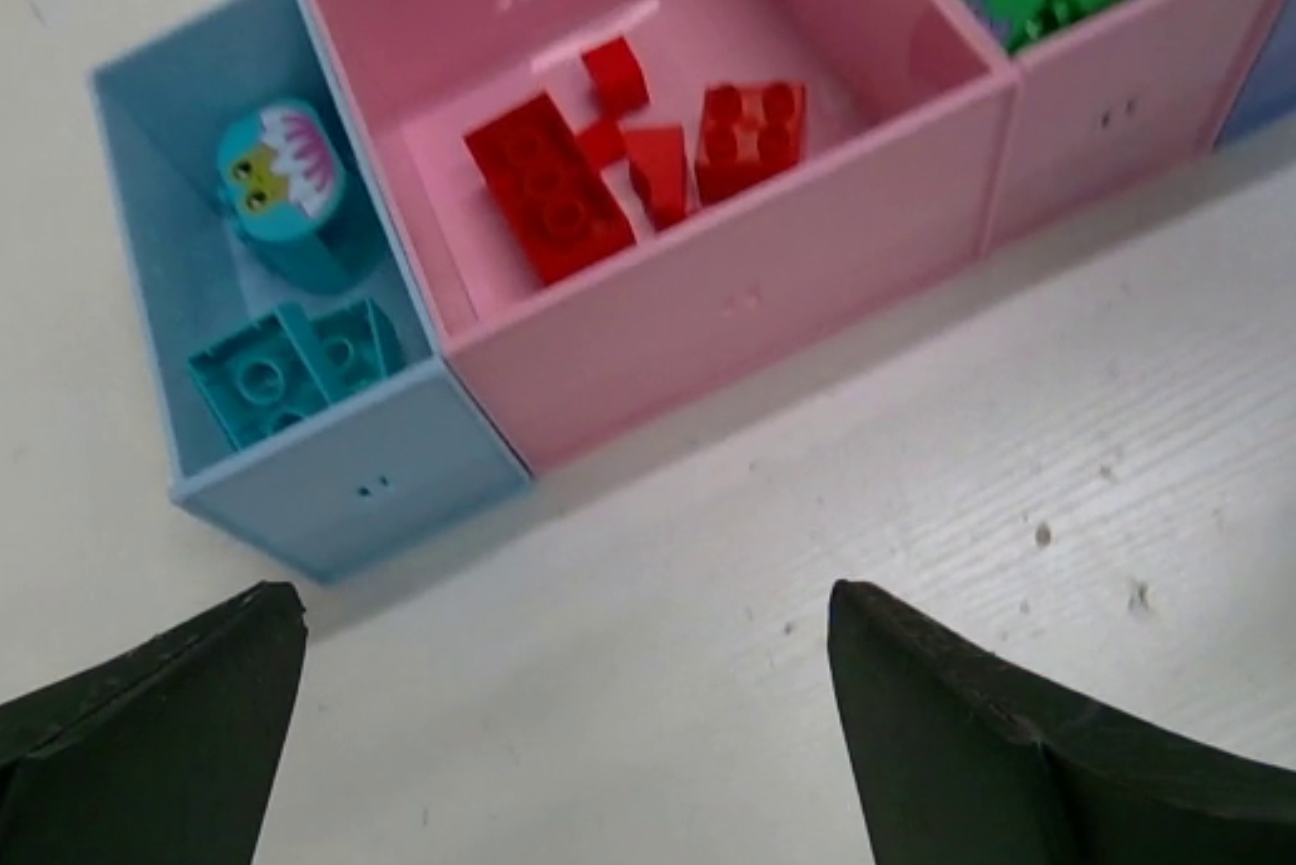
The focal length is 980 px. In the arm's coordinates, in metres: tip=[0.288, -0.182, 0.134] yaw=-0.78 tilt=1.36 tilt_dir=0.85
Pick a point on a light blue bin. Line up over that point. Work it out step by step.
Light blue bin: pixel (364, 480)
Spot straight below the gripper: (685, 759)
Offset right in the image ≈ -0.075 m
Offset up in the image ≈ 0.067 m
Image right, in the arm's axes = (cos(yaw), sin(yaw)) = (cos(-0.78), sin(-0.78)) = (0.711, -0.703)
Image up, in the arm's axes = (-sin(yaw), cos(yaw)) = (0.703, 0.711)
Move = offset right × image right + offset up × image up = -0.075 × (0.711, -0.703) + 0.067 × (0.703, 0.711) = (-0.006, 0.100) m
Goal = tip + move = (0.288, -0.182) + (-0.006, 0.100) = (0.282, -0.082) m
Length of the move = √((-0.006)² + 0.100²) = 0.100 m
Lined up before moving (within 0.02 m)? 0.100 ≥ 0.02, so no
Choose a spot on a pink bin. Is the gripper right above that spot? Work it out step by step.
Pink bin: pixel (452, 11)
Spot straight below the gripper: (685, 759)
Offset right in the image ≈ -0.062 m
Offset up in the image ≈ 0.246 m
Image right, in the arm's axes = (cos(yaw), sin(yaw)) = (cos(-0.78), sin(-0.78)) = (0.711, -0.703)
Image up, in the arm's axes = (-sin(yaw), cos(yaw)) = (0.703, 0.711)
Move = offset right × image right + offset up × image up = -0.062 × (0.711, -0.703) + 0.246 × (0.703, 0.711) = (0.129, 0.218) m
Goal = tip + move = (0.288, -0.182) + (0.129, 0.218) = (0.417, 0.036) m
Length of the move = √(0.129² + 0.218²) = 0.253 m
Lined up (within 0.02 m)? 0.253 ≥ 0.02, so no
